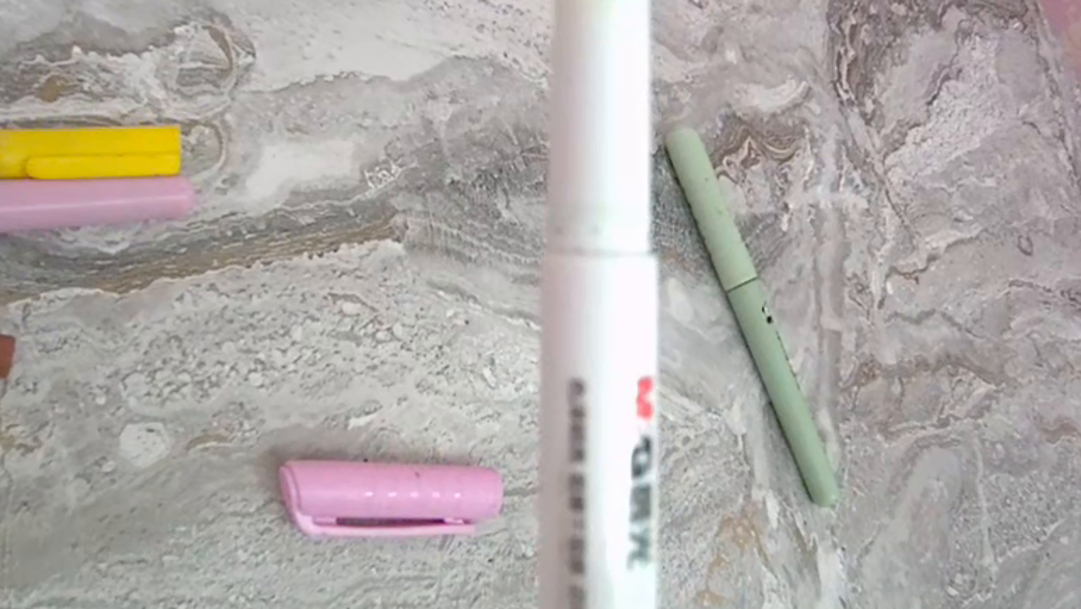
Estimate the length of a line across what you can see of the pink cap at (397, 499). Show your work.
Real size ≈ 5.7 cm
Edges: (284, 499), (501, 499)
Size in the image = 501 - 284 = 217 px
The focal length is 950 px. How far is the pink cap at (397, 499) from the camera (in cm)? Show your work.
Distance from the camera = focal length * real size / size in the image = 950 * 5.7 / 217 = 25.0 cm
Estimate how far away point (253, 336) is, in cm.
24.2
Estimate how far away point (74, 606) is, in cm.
20.3
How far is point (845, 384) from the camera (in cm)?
37.4
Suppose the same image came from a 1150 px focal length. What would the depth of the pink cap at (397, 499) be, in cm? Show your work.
Distance from the camera = focal length * real size / size in the image = 1150 * 5.7 / 217 = 30.2 cm
